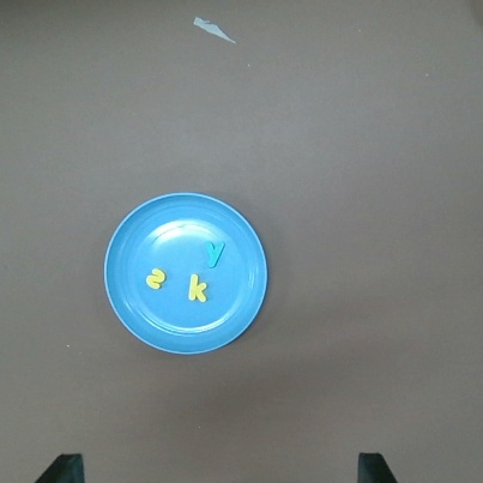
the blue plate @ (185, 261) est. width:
19.6 cm
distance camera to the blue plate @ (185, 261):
57.8 cm
